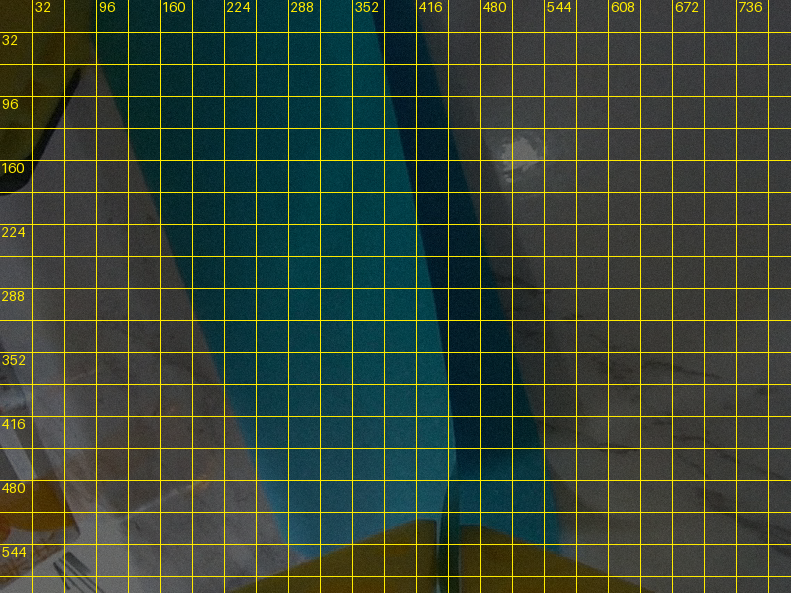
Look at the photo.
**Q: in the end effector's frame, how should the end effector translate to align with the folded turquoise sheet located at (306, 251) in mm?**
28 left, then 42 up

